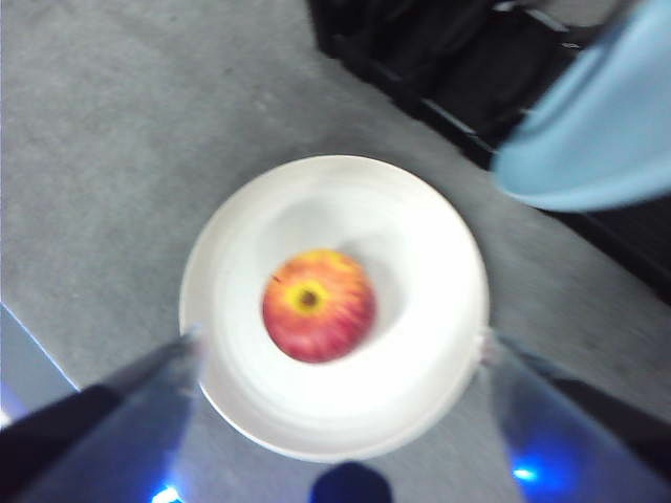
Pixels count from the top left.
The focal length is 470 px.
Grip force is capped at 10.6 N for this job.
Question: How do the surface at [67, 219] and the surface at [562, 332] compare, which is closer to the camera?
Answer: surface at [562, 332]

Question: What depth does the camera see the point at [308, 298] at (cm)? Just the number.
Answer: 26.7

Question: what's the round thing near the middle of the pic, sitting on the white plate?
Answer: an apple

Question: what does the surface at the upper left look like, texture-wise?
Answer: It's grey with a mottled, speckled look.

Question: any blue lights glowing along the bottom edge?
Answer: yes

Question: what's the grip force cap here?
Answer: The grip force cap is 10.6 N.

